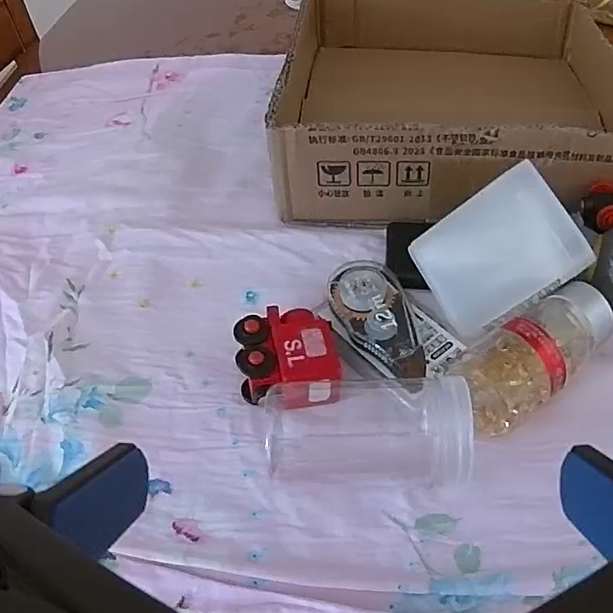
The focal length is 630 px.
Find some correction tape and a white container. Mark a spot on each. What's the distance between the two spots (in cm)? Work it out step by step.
Correction tape: pixel (372, 308), depth: about 34.1 cm
White container: pixel (499, 249), depth: about 32.5 cm
Gap in the image plane: about 7.3 cm
Depth gap = 34.1 - 32.5 = 1.6 cm
Total distance = sqrt(gap in the image plane^2 + depth gap^2) = sqrt(7.3^2 + 1.6^2) = 7.5 cm
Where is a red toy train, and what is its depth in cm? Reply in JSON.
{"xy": [291, 359], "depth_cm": 31.1}
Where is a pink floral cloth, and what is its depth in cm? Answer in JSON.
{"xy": [66, 283], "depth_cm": 37.7}
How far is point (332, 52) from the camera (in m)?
0.555
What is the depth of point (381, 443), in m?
0.308
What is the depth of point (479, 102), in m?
0.499
